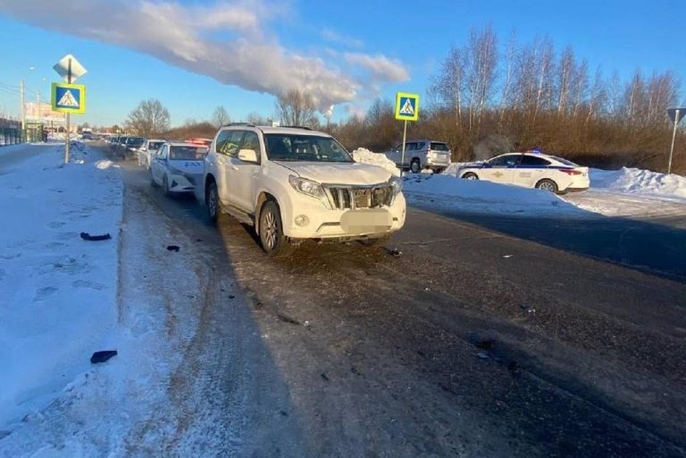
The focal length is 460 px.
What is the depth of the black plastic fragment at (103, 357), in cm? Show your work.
Endpoints: (90, 358), (117, 354)
True span ≈ 20.1 cm
Span in pixels = √((117 - 90)² + (358 - 354)²) = 27 px
Depth = focal length · true span / span in pixels = 460 · 20.1 / 27 = 342.4 cm
